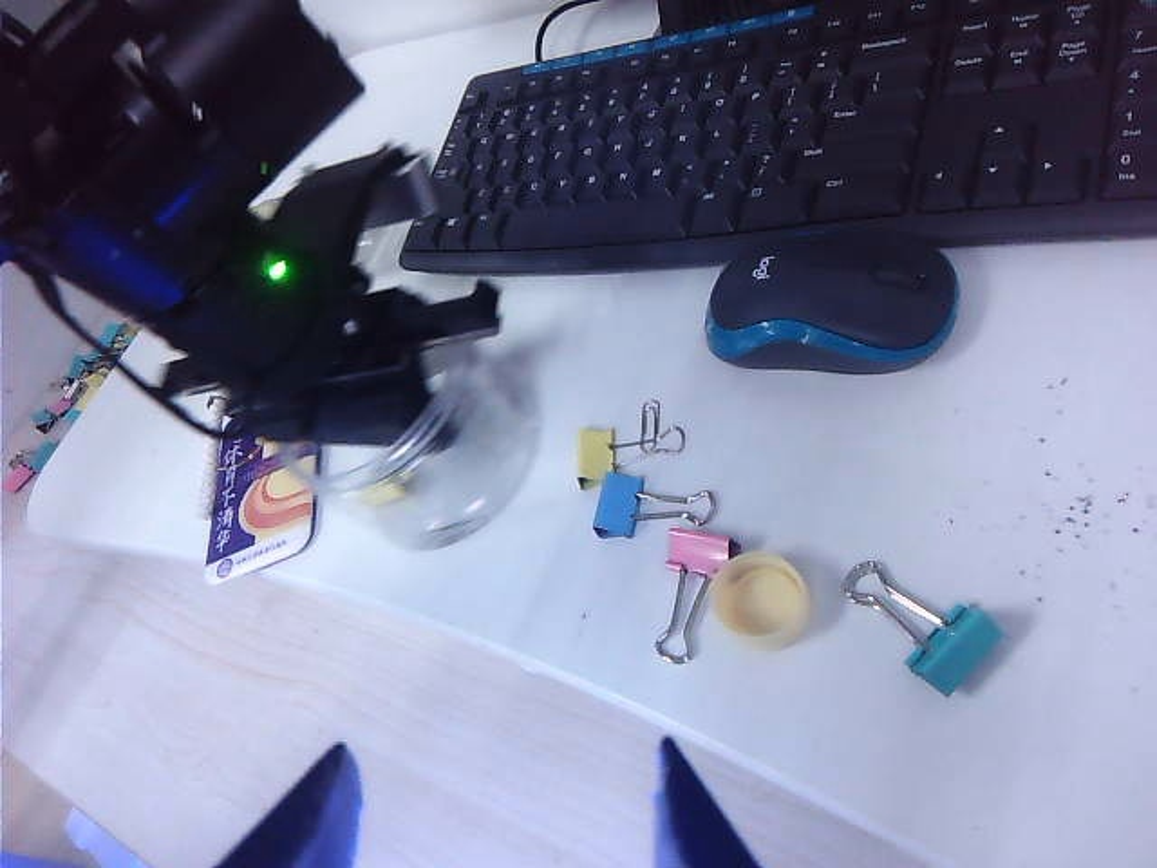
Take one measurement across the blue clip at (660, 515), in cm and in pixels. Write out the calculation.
Real size ≈ 4.3 cm
Edge pixels: (599, 503), (702, 524)
Apparent size = √((702 - 599)² + (524 - 503)²) = 105 px
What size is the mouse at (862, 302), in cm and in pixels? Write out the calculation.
Real size ≈ 9.3 cm
Edge pixels: (709, 302), (957, 302)
Apparent size = 957 - 709 = 248 px
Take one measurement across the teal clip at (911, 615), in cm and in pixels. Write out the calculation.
Real size ≈ 4.9 cm
Edge pixels: (851, 570), (979, 665)
Apparent size = √((979 - 851)² + (665 - 570)²) = 159 px
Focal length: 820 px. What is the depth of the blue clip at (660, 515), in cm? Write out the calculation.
Depth = focal length × real size / apparent size = 820 × 4.3 / 105 = 33.6 cm
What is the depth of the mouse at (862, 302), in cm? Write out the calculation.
Depth = focal length × real size / apparent size = 820 × 9.3 / 248 = 30.8 cm
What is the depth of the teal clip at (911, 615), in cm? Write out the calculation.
Depth = focal length × real size / apparent size = 820 × 4.9 / 159 = 25.3 cm
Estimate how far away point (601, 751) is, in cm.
35.5
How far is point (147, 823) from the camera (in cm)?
45.3
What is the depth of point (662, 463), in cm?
34.5
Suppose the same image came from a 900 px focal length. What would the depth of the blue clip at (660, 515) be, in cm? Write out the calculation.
Depth = focal length × real size / apparent size = 900 × 4.3 / 105 = 36.9 cm
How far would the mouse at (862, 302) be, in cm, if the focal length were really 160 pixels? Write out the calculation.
Depth = focal length × real size / apparent size = 160 × 9.3 / 248 = 6.0 cm
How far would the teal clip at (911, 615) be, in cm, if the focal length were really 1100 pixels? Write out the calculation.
Depth = focal length × real size / apparent size = 1100 × 4.9 / 159 = 33.9 cm
